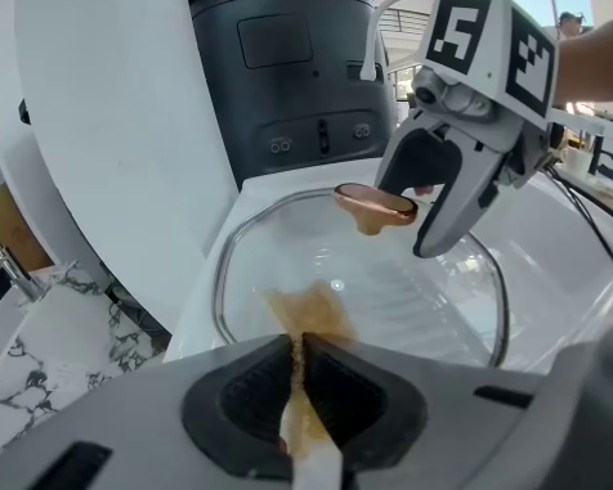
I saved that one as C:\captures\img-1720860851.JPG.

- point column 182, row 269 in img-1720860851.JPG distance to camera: 27 centimeters
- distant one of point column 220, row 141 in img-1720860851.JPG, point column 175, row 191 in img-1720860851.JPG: Point column 220, row 141 in img-1720860851.JPG
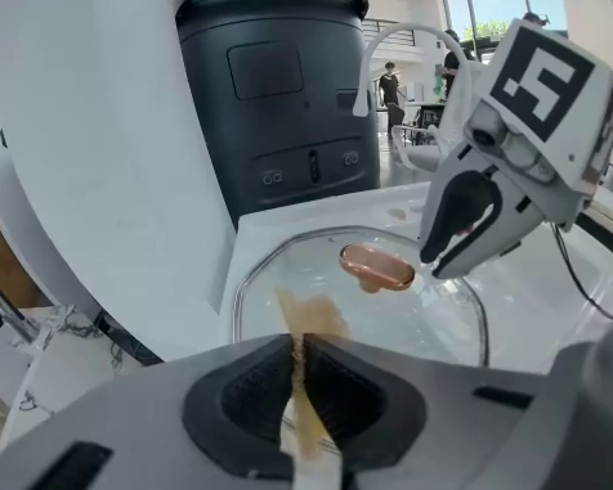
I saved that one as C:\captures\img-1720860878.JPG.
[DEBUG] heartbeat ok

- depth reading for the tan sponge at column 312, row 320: 12 centimeters
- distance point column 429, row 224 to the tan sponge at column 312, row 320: 14 centimeters
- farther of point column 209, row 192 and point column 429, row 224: Point column 209, row 192
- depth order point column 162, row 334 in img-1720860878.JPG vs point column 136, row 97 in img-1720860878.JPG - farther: Point column 162, row 334 in img-1720860878.JPG
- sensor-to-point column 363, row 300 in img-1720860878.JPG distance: 28 centimeters
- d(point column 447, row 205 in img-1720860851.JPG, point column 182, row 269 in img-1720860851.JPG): 33 centimeters
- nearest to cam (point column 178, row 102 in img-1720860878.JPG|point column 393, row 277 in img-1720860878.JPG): Point column 393, row 277 in img-1720860878.JPG
